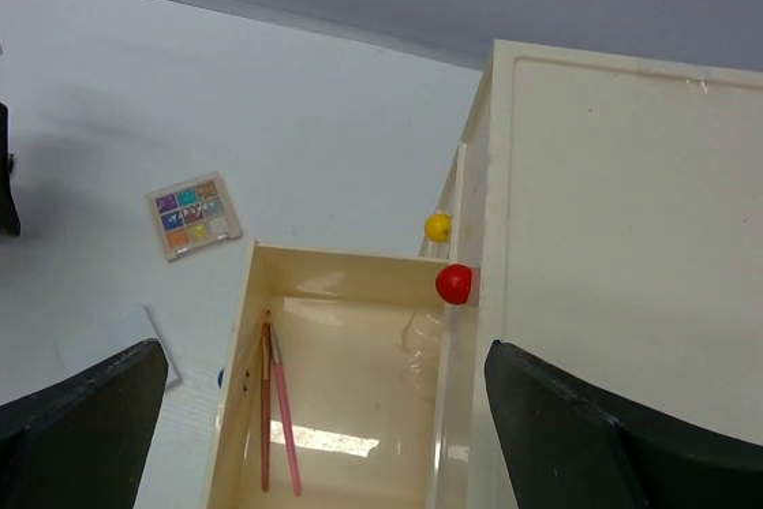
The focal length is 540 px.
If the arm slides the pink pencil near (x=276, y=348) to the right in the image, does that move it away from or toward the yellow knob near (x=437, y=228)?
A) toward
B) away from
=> A) toward
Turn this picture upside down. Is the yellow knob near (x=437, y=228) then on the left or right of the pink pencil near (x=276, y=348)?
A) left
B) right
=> A) left
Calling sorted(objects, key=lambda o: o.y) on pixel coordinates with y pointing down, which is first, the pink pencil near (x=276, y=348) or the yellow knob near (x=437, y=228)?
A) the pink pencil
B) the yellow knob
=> B) the yellow knob
